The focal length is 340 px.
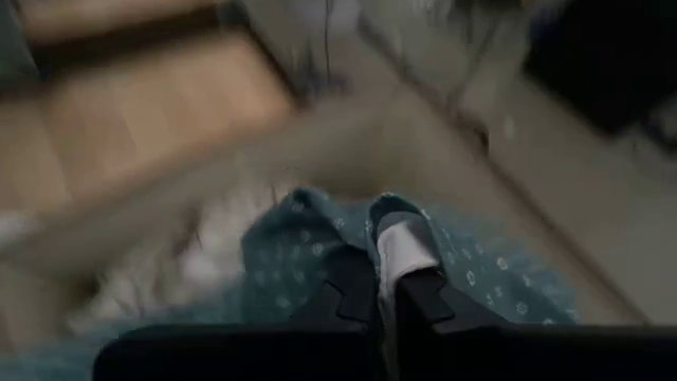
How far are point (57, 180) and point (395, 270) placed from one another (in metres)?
0.52

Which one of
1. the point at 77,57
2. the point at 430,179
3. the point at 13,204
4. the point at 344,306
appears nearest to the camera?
the point at 344,306

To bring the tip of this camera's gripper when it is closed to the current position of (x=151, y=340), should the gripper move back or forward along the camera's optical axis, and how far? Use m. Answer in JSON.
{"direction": "back", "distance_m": 0.074}

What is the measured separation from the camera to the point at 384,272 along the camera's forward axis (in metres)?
0.09

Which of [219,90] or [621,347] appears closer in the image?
[621,347]

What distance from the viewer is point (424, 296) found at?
6.7cm

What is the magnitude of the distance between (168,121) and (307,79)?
0.24m

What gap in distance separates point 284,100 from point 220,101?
9.9 cm

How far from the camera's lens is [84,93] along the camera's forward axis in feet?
1.67

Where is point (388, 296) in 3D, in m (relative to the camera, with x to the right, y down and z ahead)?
(0.012, 0.025, 0.084)

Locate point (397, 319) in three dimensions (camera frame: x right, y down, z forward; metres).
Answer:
(0.013, 0.029, 0.078)

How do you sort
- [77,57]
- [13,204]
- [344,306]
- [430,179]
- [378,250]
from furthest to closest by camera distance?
[77,57], [13,204], [430,179], [378,250], [344,306]

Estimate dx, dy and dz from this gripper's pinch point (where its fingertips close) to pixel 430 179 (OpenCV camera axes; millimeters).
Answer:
(71, -32, 207)

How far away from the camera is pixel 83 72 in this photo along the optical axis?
0.53 meters

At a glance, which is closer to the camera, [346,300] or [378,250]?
[346,300]

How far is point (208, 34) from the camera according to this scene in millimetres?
618

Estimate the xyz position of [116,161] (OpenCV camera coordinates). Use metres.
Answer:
(-0.303, -0.044, 0.459)

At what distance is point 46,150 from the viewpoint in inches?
17.83

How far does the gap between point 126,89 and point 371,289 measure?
1.953ft

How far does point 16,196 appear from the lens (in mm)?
415

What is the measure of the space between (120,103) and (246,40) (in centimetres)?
24.4

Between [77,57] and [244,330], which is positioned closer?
[244,330]

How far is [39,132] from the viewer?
1.526ft

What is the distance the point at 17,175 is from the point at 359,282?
1.799 ft

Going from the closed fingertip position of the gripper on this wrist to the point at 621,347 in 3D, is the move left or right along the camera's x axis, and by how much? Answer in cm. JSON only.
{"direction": "right", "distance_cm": 1.8}

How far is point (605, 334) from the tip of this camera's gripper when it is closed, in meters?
0.08

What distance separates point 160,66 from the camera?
56.0 cm
